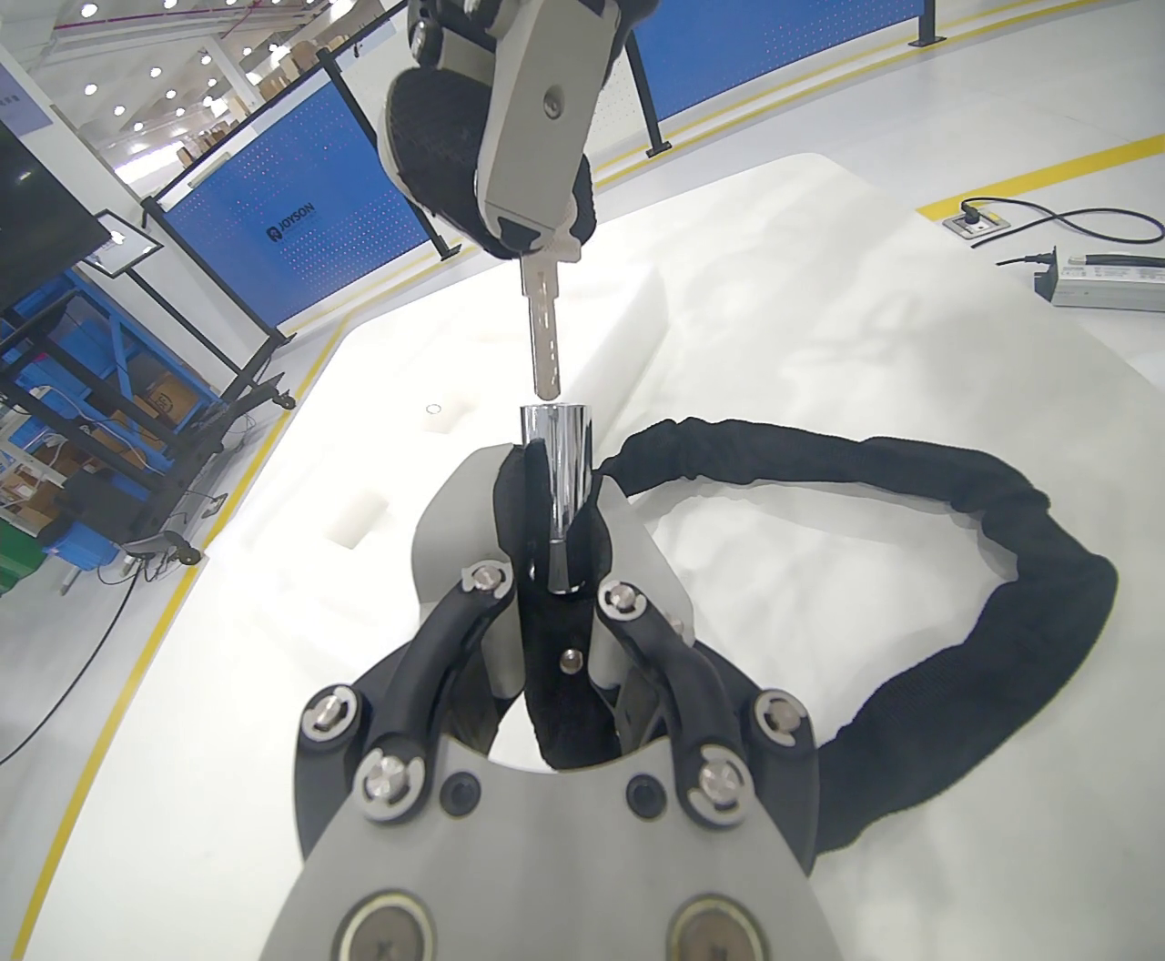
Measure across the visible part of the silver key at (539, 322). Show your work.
Physical span ≈ 3.7 cm
Edges: (538, 255), (542, 399)
Apparent span = √((542 − 538)² + (399 − 255)²) = 144 px
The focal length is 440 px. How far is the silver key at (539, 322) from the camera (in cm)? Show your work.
Depth = focal length × physical span / apparent span = 440 × 3.7 / 144 = 11.3 cm
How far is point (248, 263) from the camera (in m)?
2.83
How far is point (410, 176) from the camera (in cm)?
9.8
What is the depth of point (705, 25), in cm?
193.1
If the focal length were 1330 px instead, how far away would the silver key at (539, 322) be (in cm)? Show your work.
Depth = focal length × physical span / apparent span = 1330 × 3.7 / 144 = 34.2 cm
